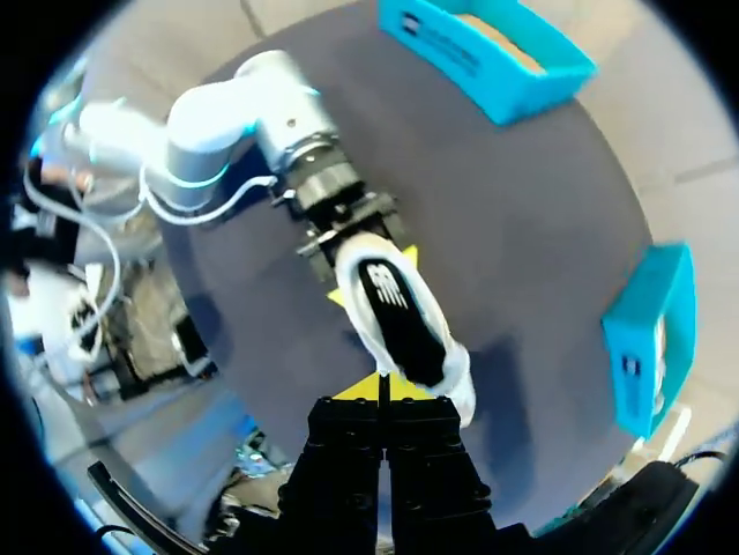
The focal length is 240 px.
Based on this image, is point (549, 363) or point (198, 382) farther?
point (198, 382)

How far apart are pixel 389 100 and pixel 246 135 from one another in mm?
243

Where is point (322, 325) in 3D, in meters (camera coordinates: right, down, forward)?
(-0.090, 0.058, 0.336)

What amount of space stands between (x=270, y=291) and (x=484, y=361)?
339 mm

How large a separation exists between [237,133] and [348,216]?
17.0 cm

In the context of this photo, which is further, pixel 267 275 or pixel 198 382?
pixel 198 382

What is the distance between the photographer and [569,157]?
327mm

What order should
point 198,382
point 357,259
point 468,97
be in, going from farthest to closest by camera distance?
point 198,382
point 468,97
point 357,259

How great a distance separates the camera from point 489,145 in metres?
0.33

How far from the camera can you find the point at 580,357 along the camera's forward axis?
336 millimetres

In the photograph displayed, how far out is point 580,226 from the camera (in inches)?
13.02

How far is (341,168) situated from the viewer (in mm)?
199

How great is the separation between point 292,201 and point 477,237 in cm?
27.9

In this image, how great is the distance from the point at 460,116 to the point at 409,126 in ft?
0.31

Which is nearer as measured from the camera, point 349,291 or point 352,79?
point 349,291

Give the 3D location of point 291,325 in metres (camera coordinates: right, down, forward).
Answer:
(-0.138, 0.060, 0.336)

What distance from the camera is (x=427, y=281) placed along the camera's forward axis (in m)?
0.34

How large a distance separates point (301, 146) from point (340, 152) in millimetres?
45

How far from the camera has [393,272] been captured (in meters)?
0.28

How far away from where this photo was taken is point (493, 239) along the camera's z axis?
1.092 feet

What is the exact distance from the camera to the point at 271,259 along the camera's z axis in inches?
13.18

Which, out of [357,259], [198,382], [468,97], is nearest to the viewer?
[357,259]

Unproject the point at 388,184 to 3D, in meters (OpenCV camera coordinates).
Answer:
(0.004, -0.145, 0.332)
